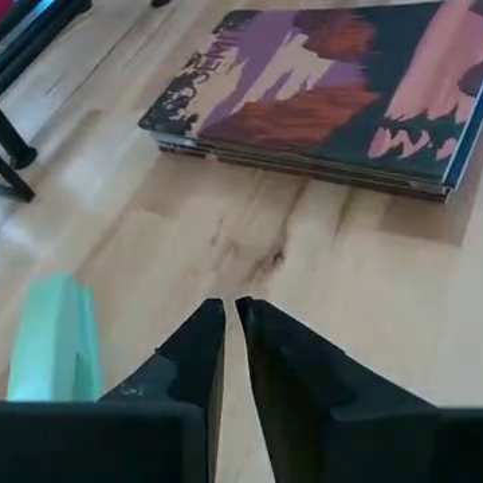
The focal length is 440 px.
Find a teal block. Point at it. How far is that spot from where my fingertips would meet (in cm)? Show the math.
Where the fingertips would meet: pixel (223, 321), depth ~ 11.0 cm
Teal block: pixel (55, 369), depth ~ 22.4 cm
Forward = object depth - fingertip depth = 22.4 - 11.0 = 11.4 cm
Right of the fingertips ~ -7.6 cm
Down from the fingertips ~ 4.5 cm
Total distance = sqrt(forward**2 + right**2 + down**2) = sqrt(11.4**2 + (-7.6)**2 + 4.5**2) = 14.4 cm
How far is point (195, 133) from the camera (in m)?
0.317
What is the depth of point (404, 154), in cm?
24.2
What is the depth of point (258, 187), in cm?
31.1
